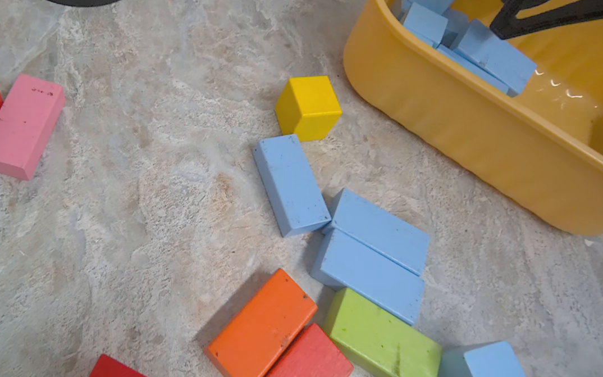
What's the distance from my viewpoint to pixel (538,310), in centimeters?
Approximately 28.3 centimeters.
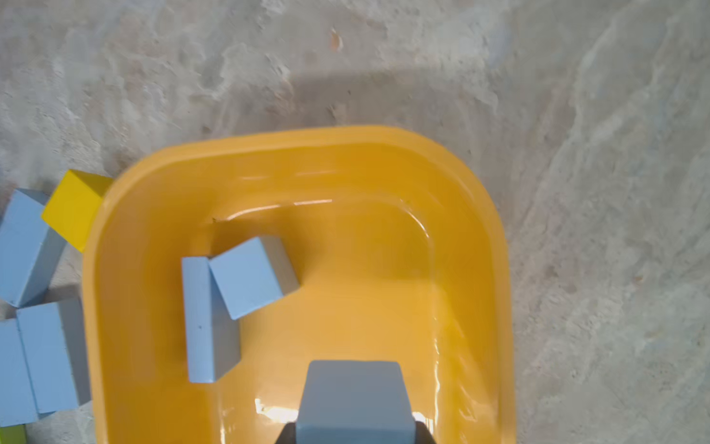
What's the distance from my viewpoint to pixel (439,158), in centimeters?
Approximately 11.6 centimeters.
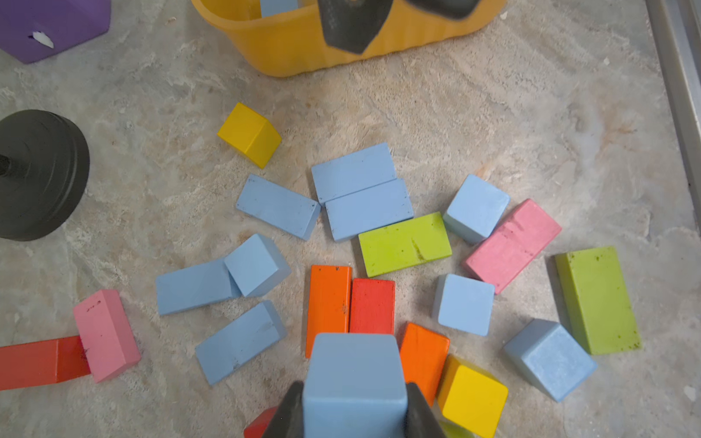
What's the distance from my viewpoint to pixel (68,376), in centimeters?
Approximately 20.9 centimeters.
